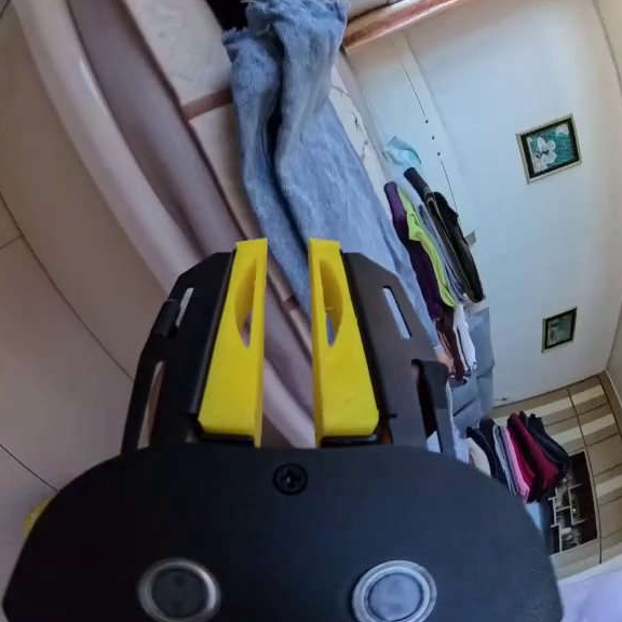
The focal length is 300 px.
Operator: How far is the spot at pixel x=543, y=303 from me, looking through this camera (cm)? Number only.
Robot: 291.1
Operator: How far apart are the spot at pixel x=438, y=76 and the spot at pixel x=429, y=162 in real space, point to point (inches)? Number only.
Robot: 29.3
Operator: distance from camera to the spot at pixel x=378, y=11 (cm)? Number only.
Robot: 140.4
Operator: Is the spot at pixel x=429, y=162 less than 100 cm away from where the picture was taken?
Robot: No
